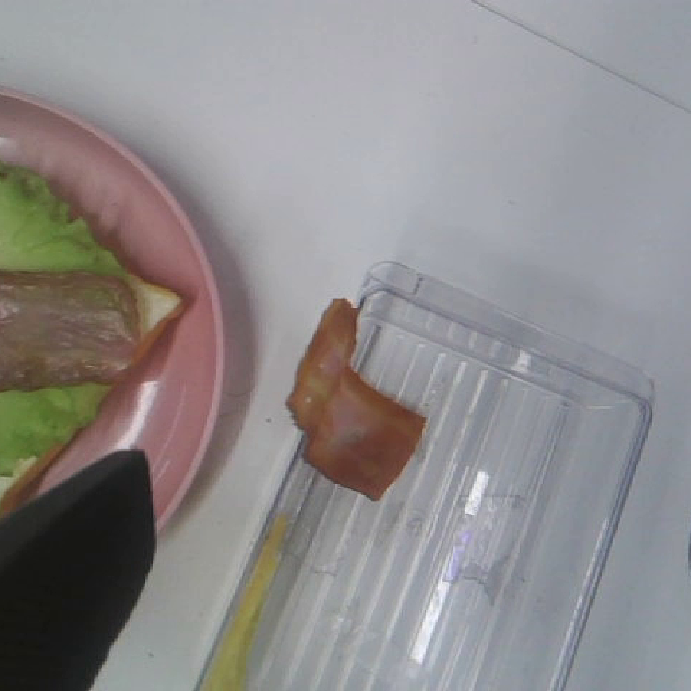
which way would the pink plate at (160, 411) have to go, left or right, to be in the middle of the frame horizontally?
Answer:
Right
In the picture, is the bacon strip at (45, 327) further left or further right than the pink plate at (160, 411)?
Answer:
Left
